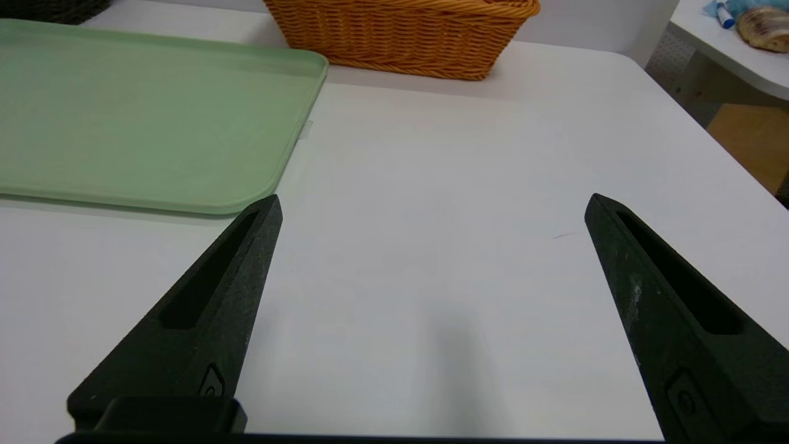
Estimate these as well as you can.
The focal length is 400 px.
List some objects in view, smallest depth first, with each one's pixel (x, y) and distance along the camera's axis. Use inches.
1. green tray: [93, 116], 12.9 in
2. brown wicker basket: [449, 39], 16.0 in

